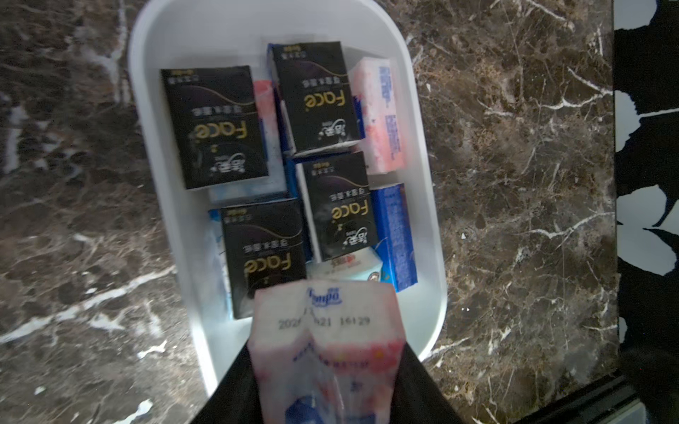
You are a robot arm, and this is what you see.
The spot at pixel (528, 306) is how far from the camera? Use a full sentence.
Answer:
The camera is separated from the spot at pixel (528, 306) by 30.8 cm.
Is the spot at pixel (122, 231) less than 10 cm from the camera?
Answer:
No
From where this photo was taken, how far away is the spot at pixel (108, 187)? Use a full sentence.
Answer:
From the lens, the spot at pixel (108, 187) is about 16.1 cm away.
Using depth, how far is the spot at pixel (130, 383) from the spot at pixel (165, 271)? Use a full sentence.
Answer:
Measured in 3D, the distance from the spot at pixel (130, 383) to the spot at pixel (165, 271) is 7.5 cm.
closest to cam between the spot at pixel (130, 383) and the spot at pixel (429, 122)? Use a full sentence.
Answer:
The spot at pixel (130, 383) and the spot at pixel (429, 122) differ in depth, and the closer of them is the spot at pixel (130, 383).
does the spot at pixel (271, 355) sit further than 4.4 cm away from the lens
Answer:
Yes
